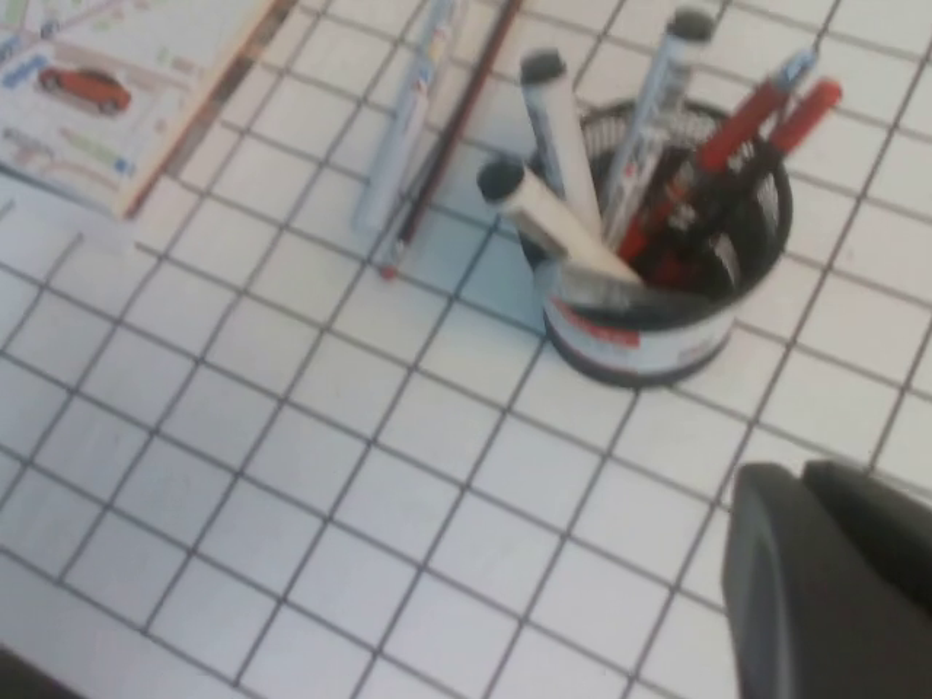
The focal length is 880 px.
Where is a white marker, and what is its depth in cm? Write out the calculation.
Location: (548, 98)
Edges: (539, 152), (582, 142)
Size in pixels = √((582 - 539)² + (152 - 142)²) = 44 px
True size ≈ 1.5 cm
Depth = focal length × true size / size in pixels = 880 × 1.5 / 44 = 30.0 cm
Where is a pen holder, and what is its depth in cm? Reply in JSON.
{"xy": [622, 348], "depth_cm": 32.5}
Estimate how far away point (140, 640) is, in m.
0.382
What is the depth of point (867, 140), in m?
0.400
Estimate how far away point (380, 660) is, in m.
0.364
